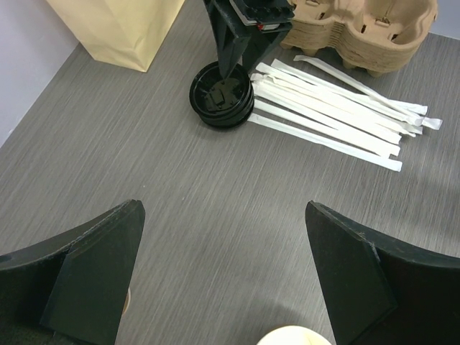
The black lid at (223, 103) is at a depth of 411 mm.
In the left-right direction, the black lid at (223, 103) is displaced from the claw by 5 mm to the left.
